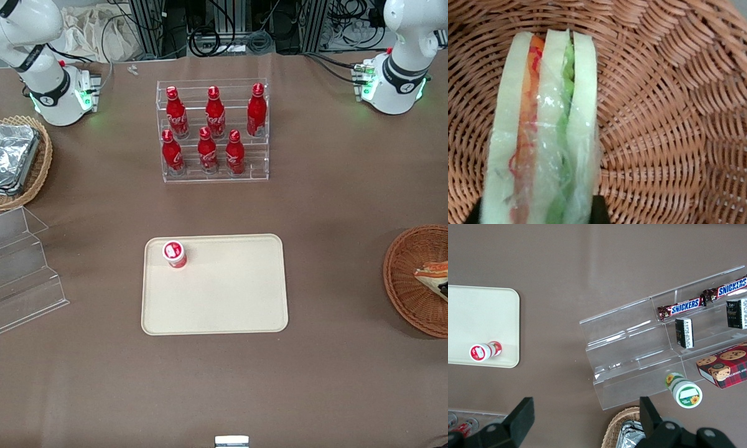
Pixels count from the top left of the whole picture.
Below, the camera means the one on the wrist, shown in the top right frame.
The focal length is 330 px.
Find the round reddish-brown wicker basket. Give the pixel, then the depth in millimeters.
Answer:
(684, 66), 203 millimeters

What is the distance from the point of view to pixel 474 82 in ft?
0.695

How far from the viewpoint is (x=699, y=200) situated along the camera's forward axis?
229 mm

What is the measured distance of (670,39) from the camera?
192 millimetres

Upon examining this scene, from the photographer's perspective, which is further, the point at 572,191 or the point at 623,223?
the point at 623,223

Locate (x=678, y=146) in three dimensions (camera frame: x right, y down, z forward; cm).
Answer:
(5.4, 2.4, 22.3)

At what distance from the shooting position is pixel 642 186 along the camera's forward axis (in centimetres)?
22.8

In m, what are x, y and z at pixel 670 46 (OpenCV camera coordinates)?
(0.044, -0.039, 0.198)

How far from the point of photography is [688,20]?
174 mm

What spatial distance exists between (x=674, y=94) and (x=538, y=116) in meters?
0.100

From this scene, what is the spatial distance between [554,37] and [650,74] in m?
0.069

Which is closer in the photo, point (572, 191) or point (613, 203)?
point (572, 191)

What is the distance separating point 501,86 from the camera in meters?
0.157

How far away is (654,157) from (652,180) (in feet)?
0.056

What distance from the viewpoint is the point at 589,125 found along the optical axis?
0.160 meters

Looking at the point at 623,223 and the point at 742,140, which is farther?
the point at 623,223

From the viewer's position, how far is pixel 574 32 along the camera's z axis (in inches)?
7.47

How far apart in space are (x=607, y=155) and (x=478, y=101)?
0.308 feet
